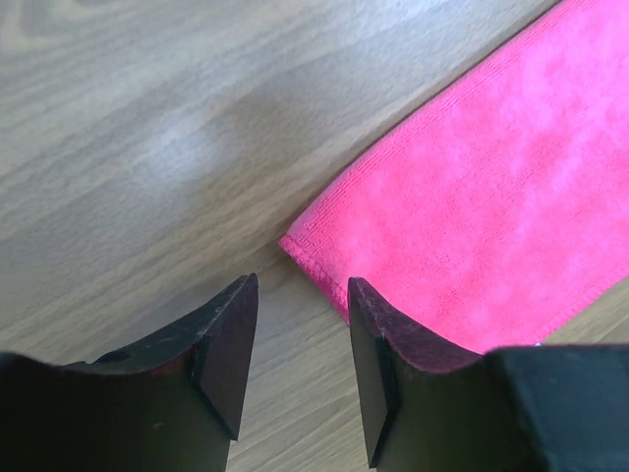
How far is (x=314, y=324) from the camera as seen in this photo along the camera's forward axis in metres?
0.189

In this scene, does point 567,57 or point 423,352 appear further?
point 567,57

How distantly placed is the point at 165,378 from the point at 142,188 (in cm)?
11.2

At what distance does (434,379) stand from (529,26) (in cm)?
18.1

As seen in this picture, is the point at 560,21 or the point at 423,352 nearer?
the point at 423,352

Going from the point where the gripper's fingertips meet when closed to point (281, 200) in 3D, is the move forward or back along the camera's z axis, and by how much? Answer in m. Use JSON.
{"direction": "forward", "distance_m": 0.020}

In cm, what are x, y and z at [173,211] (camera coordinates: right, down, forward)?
(-6.1, -1.3, 16.2)

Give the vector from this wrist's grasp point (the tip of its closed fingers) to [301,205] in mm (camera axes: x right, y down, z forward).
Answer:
(-1, -32, 22)

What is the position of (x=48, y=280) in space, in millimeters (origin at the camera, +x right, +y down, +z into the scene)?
(-113, 16, 160)

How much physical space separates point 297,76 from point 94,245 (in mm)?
110

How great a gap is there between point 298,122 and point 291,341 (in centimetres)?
10.3

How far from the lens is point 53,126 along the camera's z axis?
145mm

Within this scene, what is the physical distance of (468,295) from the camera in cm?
19.3

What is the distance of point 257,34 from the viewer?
15.0 centimetres

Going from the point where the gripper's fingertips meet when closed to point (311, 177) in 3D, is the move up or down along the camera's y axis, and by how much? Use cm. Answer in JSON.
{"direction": "up", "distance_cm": 4.4}

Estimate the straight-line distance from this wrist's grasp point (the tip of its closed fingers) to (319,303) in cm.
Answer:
4.0

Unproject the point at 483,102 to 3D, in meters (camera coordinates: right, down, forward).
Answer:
(0.074, -0.062, 0.170)

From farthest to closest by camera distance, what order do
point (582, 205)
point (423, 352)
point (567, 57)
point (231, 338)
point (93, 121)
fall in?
1. point (582, 205)
2. point (567, 57)
3. point (93, 121)
4. point (231, 338)
5. point (423, 352)

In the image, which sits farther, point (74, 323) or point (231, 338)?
point (74, 323)

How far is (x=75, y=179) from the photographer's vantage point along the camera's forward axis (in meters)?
0.152

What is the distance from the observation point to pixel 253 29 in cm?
14.9

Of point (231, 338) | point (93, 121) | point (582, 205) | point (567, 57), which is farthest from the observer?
point (582, 205)

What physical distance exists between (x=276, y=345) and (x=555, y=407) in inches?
6.55

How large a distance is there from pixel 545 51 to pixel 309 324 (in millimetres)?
165

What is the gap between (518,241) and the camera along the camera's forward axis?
0.190 m

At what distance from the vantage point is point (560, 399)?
3.2cm

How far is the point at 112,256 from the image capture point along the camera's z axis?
16.2cm
